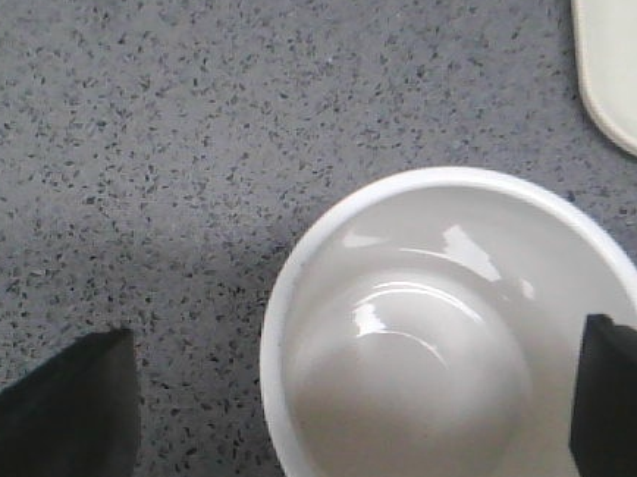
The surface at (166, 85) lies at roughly 271 mm from the camera.
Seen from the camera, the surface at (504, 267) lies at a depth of 209 mm.
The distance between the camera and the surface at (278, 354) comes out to 164 mm.
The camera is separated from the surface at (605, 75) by 283 mm.
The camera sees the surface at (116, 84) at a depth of 270 mm.
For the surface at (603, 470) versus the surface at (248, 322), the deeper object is the surface at (248, 322).
